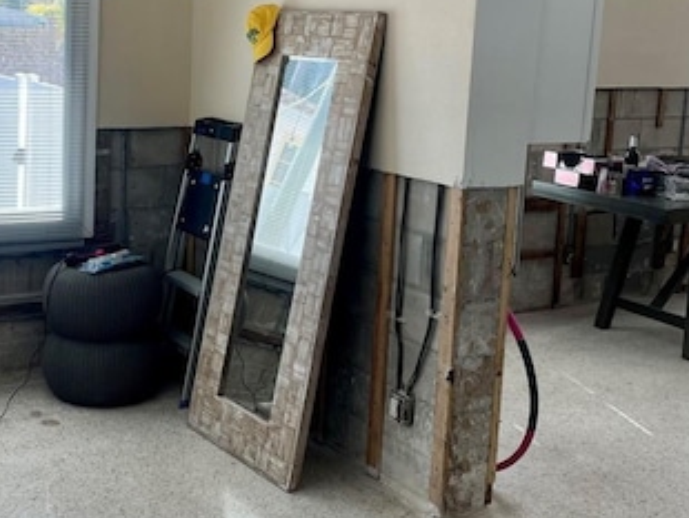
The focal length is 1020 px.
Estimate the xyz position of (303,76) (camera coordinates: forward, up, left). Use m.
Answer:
(4.25, 0.77, 0.17)

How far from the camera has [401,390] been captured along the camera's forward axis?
4023mm

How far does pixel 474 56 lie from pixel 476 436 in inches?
55.2

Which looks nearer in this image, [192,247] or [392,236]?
[392,236]

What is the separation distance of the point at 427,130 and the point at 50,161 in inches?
82.2

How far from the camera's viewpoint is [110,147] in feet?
16.5

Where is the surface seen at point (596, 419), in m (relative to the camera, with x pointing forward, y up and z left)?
(5.10, -0.76, -1.19)

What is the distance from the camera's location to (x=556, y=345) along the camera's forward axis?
20.5 ft

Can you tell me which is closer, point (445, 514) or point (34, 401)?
point (445, 514)

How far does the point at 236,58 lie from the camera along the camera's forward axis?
15.7ft

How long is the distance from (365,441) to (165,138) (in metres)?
1.93

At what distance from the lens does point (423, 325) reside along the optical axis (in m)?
3.90

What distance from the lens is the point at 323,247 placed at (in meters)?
4.03

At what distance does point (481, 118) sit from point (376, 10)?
2.22ft

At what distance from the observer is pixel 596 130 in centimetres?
700

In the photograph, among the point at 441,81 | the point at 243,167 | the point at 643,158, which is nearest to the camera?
the point at 441,81

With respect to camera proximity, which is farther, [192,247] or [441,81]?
[192,247]

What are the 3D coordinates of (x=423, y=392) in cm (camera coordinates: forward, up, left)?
(393, -50, -29)

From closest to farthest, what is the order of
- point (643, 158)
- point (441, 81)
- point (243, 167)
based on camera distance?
point (441, 81)
point (243, 167)
point (643, 158)

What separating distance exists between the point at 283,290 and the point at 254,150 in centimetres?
65

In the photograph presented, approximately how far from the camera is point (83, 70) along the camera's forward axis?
4851 mm

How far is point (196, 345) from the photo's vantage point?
4687mm

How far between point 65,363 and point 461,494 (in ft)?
6.20
